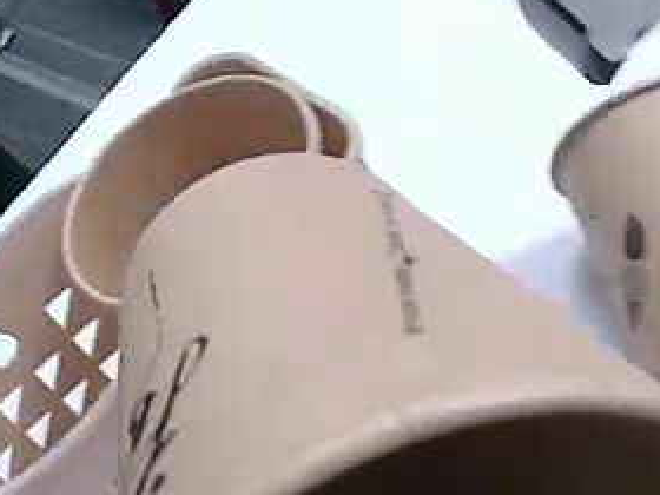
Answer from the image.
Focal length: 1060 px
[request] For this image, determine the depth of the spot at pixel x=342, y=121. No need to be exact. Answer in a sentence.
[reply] From the viewpoint of this photo, the spot at pixel x=342, y=121 is 26 centimeters away.
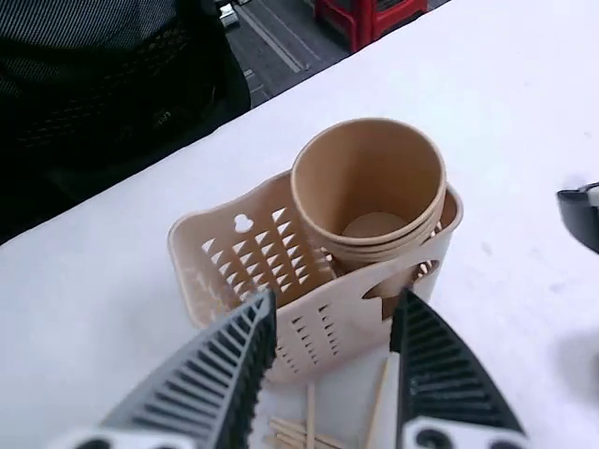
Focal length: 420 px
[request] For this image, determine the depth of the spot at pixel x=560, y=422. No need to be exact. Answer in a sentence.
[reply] From the viewpoint of this photo, the spot at pixel x=560, y=422 is 31 centimeters away.
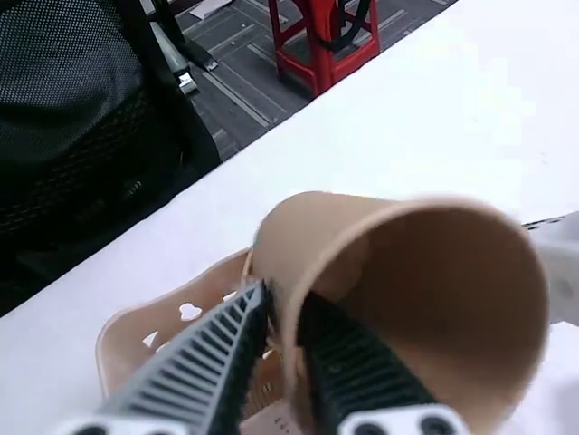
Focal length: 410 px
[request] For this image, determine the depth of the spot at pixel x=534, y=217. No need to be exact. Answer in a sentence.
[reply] From the viewpoint of this photo, the spot at pixel x=534, y=217 is 36 centimeters away.
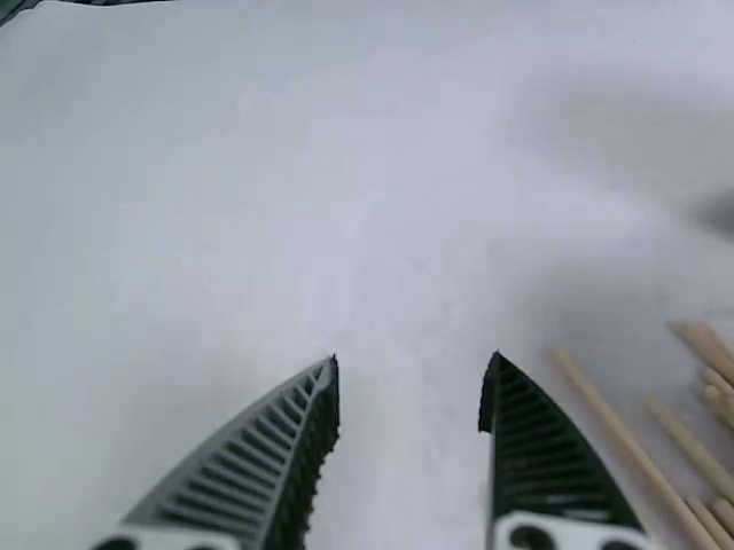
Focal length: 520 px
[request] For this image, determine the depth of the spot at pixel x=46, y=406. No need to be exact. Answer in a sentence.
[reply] From the viewpoint of this photo, the spot at pixel x=46, y=406 is 24 centimeters away.
